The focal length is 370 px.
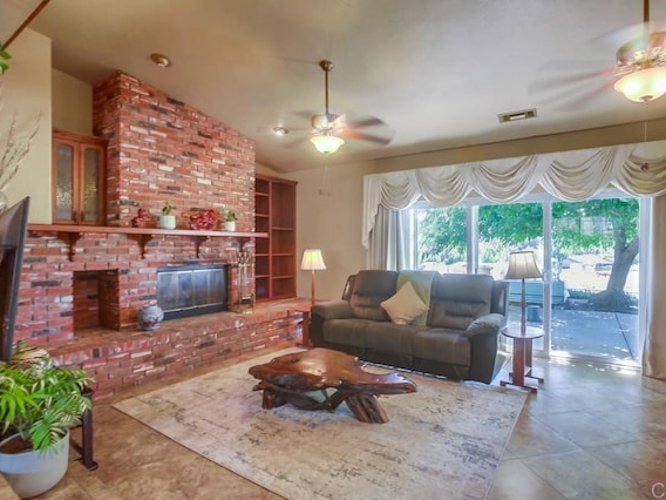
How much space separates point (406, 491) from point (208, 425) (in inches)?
60.9

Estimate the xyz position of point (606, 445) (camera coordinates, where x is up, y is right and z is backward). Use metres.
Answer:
(-1.30, 1.83, -2.38)

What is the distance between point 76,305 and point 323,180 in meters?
3.67

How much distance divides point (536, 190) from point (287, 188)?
3890mm

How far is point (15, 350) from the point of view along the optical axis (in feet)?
8.33

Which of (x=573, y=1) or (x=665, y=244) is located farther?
(x=665, y=244)

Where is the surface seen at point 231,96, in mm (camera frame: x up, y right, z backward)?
(1733, -1142, -4244)

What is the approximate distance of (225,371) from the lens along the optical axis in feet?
13.0

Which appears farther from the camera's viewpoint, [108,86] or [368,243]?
[368,243]

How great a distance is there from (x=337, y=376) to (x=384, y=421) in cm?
51

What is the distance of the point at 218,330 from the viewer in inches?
171

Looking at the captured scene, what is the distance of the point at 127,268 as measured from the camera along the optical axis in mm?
4066

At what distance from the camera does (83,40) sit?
138 inches

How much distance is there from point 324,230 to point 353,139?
1682 mm

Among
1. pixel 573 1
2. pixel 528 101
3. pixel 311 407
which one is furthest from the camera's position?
pixel 528 101

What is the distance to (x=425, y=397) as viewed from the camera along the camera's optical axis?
10.5 feet

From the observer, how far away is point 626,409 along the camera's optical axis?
290 centimetres

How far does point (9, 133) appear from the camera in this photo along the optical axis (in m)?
3.22

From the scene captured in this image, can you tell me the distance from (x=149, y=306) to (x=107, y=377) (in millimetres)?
785

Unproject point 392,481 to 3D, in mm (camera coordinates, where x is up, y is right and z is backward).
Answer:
(-1312, 338, -2080)

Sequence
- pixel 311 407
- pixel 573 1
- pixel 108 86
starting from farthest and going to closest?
1. pixel 108 86
2. pixel 311 407
3. pixel 573 1

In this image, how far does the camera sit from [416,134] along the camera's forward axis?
14.7 ft

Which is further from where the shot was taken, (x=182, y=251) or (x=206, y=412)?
(x=182, y=251)
